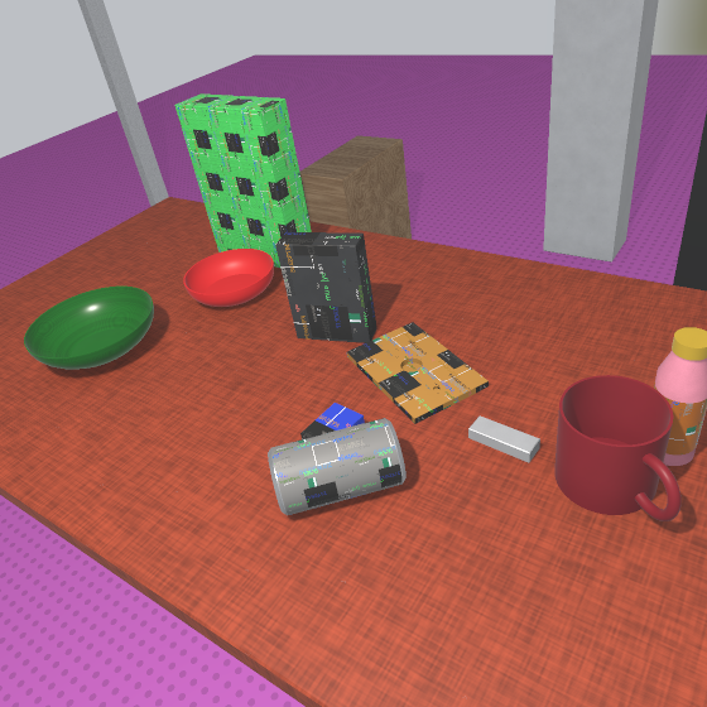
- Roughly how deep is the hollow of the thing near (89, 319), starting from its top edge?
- 5 centimeters.
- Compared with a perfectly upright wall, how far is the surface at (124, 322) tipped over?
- 60 degrees.
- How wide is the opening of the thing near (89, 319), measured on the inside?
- 17 centimeters.
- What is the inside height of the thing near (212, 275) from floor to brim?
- 3 centimeters.
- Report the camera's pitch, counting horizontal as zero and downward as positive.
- 37 degrees.
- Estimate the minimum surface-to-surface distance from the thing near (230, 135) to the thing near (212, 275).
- 2 centimeters.
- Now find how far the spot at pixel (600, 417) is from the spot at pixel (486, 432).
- 11 centimeters.
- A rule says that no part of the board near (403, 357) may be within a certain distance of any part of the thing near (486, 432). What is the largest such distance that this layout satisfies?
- 4 centimeters.
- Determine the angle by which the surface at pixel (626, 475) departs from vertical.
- 0 degrees.
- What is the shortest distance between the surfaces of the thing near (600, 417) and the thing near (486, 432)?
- 2 centimeters.
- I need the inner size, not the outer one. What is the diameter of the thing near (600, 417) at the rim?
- 9 centimeters.
